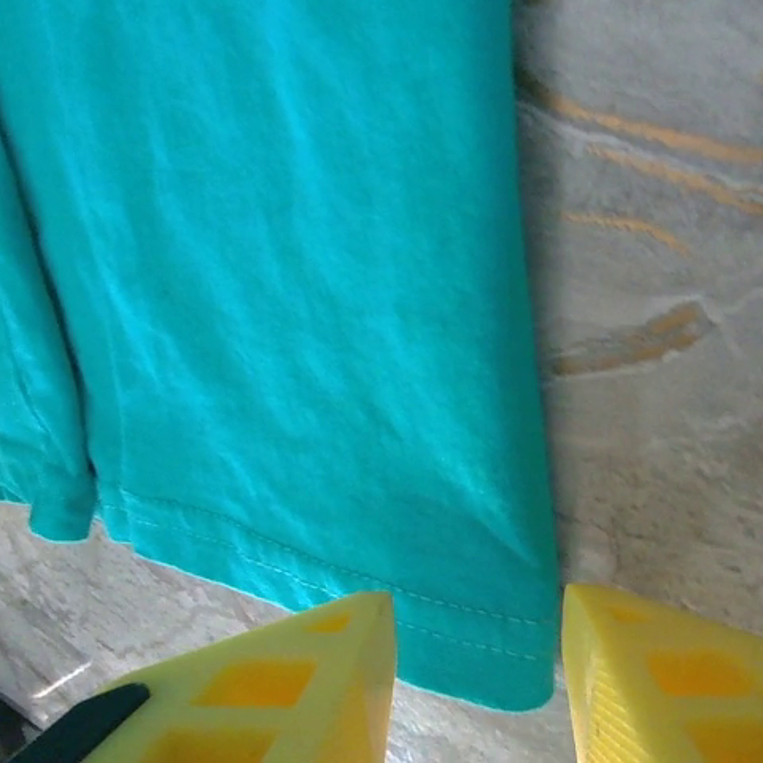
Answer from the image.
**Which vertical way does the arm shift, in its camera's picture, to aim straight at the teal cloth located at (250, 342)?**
Up

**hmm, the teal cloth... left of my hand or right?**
Left

